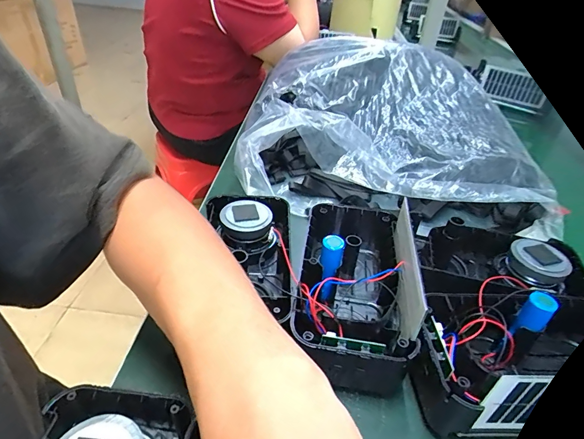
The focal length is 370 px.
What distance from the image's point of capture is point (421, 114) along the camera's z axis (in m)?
0.618

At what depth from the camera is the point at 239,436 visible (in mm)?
132

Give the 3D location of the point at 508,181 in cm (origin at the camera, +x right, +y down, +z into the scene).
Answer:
(27.3, -4.8, 46.8)

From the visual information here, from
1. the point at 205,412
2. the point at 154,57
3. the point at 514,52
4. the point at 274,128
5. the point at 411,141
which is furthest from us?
the point at 514,52

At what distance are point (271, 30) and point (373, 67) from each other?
0.305 metres

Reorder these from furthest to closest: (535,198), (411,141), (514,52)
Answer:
(514,52) → (411,141) → (535,198)

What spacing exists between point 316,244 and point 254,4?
2.098ft

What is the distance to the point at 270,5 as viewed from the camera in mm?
792

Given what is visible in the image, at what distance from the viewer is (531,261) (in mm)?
358

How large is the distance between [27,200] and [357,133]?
0.441 m

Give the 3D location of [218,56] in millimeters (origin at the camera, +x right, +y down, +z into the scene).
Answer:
(-169, -374, 847)

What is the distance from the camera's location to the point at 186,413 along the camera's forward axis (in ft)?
0.791

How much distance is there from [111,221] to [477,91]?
24.15 inches

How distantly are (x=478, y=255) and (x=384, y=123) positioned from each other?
0.287m

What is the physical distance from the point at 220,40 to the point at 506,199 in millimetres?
669

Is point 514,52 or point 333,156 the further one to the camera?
point 514,52

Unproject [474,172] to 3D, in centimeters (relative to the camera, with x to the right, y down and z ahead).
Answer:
(23.7, -6.2, 48.1)

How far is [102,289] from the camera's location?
1257 millimetres

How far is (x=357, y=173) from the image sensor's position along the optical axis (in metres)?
0.503

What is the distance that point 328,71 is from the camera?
2.087 feet

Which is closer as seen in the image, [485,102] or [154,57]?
[485,102]

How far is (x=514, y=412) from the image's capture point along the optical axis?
23.9 cm
